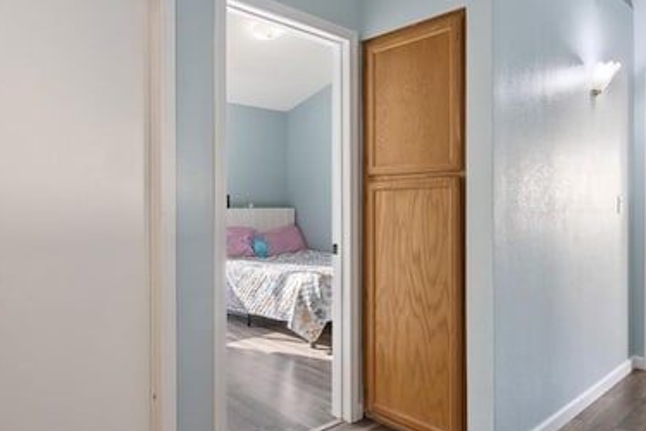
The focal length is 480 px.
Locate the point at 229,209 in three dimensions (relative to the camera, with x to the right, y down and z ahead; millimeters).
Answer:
(-1143, -76, 5770)

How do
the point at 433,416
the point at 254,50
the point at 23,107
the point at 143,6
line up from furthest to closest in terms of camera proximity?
the point at 254,50, the point at 433,416, the point at 143,6, the point at 23,107

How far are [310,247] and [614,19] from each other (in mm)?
4015

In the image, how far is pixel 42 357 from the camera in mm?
1638

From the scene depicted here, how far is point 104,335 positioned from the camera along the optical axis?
5.83 ft

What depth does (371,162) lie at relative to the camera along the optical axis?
2.60 meters

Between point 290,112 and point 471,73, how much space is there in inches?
182

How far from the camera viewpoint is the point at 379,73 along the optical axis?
8.40 ft

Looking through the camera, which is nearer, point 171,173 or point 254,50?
point 171,173

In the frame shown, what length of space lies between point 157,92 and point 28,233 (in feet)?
2.29

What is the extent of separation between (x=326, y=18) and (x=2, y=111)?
1.57m

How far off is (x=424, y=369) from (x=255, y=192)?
13.9 ft

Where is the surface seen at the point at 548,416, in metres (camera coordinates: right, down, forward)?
(1.15, 1.02, 2.48)

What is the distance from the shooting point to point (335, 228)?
266 centimetres

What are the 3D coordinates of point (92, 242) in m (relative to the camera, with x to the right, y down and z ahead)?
(-0.86, 0.10, 1.74)

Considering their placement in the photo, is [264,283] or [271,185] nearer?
[264,283]

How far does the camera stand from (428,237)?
234 cm

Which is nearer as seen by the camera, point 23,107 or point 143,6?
point 23,107

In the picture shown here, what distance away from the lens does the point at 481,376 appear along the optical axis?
6.96 feet

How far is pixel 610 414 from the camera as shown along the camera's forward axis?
9.01 feet

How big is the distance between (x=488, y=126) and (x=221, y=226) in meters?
1.22

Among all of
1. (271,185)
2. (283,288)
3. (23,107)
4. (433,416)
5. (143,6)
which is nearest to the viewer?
(23,107)

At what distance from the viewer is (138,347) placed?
1.86m
